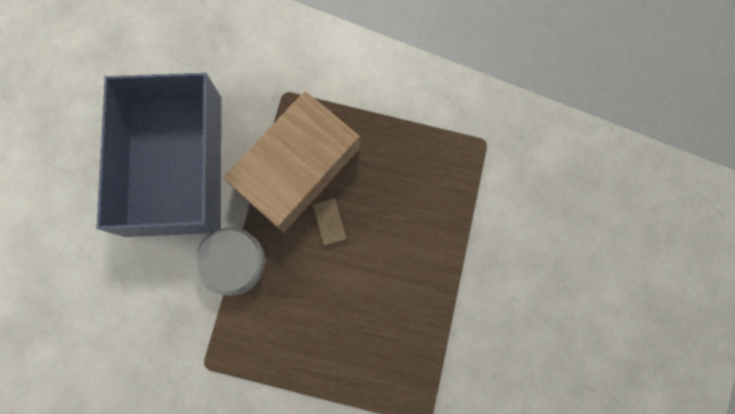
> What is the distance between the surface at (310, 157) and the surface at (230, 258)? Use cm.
16.2
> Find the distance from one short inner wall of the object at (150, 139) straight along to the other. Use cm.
18.7
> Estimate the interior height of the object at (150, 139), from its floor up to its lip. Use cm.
8.1
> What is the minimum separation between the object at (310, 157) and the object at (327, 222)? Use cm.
0.5
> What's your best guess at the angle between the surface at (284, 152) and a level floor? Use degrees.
0
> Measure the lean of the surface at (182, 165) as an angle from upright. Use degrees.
90
